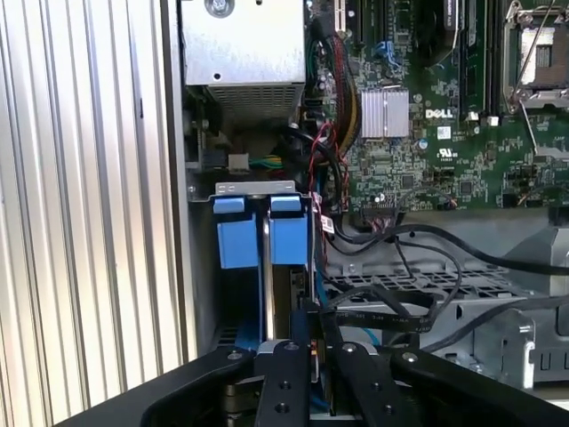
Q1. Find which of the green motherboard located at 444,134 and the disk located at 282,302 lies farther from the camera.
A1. The green motherboard is the more distant one.

